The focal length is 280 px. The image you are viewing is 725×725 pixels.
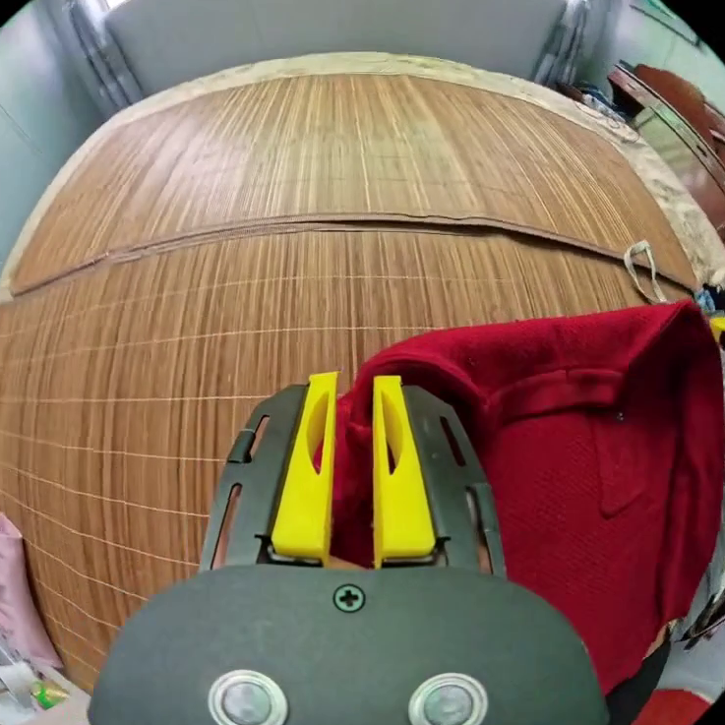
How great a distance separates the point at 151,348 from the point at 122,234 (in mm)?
260

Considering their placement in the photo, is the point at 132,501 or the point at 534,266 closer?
the point at 132,501

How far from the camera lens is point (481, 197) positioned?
37.0cm

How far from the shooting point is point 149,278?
30.7 cm

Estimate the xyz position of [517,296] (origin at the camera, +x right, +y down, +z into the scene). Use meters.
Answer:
(0.203, -0.088, 0.326)

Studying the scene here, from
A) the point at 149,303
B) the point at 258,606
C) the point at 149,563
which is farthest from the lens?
the point at 149,303

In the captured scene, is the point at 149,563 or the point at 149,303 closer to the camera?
the point at 149,563

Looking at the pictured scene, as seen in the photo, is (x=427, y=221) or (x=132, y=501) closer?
(x=132, y=501)

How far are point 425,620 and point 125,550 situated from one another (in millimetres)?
373

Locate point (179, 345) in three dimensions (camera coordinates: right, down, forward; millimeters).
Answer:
(-213, -23, 281)

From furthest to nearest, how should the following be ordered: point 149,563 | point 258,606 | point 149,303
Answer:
point 149,303, point 149,563, point 258,606

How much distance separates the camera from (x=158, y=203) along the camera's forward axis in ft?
1.169

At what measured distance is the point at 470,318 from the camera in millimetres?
312

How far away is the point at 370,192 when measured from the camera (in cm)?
36.3

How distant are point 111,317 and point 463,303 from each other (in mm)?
471

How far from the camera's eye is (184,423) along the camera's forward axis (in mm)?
255

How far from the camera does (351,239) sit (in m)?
0.334

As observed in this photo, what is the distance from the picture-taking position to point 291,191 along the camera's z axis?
360 millimetres

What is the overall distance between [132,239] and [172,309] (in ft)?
0.641

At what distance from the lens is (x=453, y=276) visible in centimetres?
32.7

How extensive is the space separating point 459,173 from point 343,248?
261 mm

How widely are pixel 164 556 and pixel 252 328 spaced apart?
280 mm

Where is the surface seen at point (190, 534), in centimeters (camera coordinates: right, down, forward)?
(-18.0, 17.9, 21.9)
